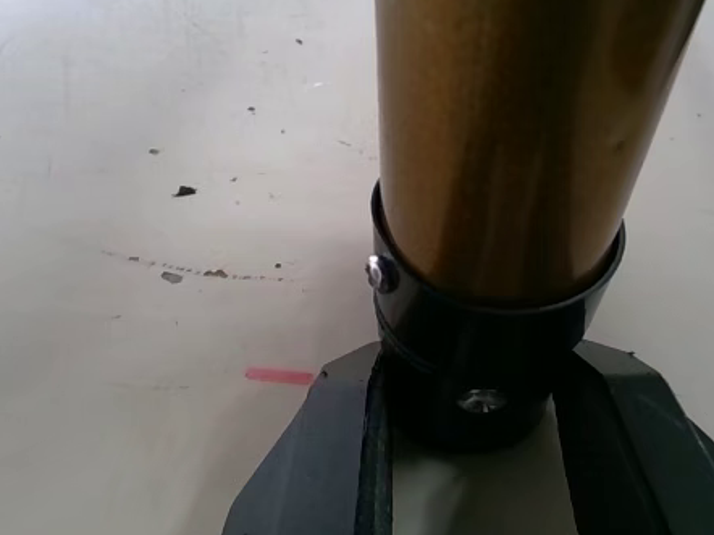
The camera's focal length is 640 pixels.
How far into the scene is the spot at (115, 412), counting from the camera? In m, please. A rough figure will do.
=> 0.10 m.
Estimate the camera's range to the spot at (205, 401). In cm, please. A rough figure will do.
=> 10 cm.
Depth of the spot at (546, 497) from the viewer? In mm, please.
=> 91 mm.
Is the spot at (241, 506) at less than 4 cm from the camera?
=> No.
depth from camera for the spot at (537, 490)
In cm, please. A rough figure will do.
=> 9 cm.
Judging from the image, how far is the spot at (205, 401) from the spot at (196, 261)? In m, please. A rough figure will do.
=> 0.03 m.
